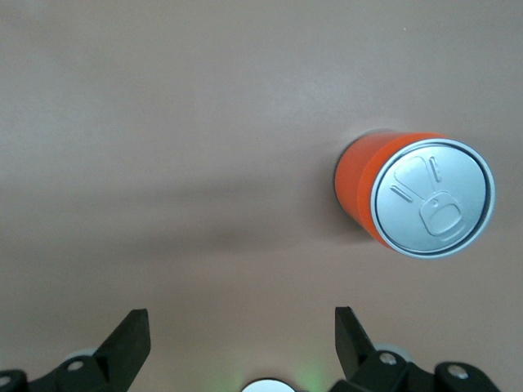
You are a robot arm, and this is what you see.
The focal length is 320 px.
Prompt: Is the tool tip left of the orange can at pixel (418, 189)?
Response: Yes

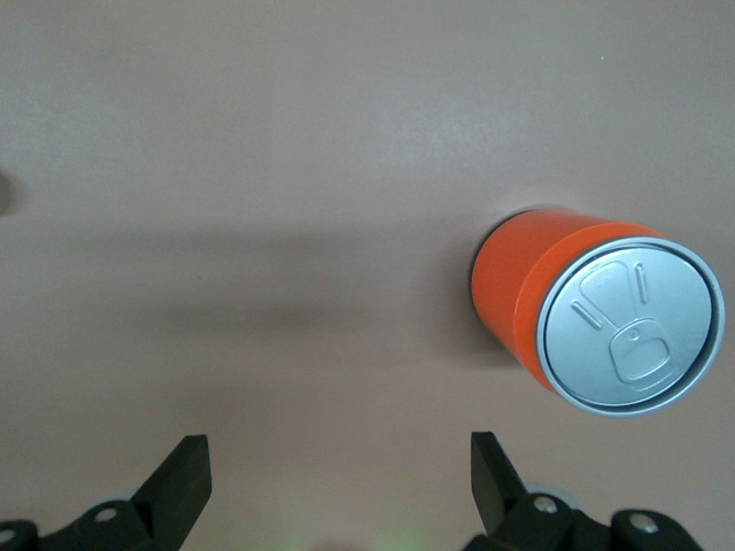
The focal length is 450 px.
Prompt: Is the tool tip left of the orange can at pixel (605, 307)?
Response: Yes

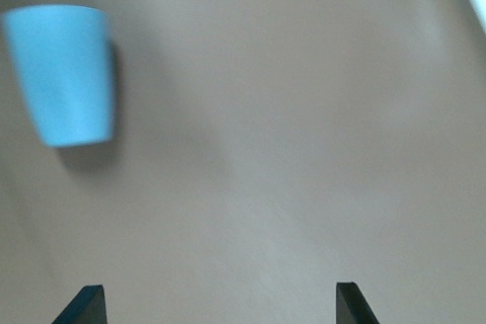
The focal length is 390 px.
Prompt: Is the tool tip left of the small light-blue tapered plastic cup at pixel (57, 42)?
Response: No

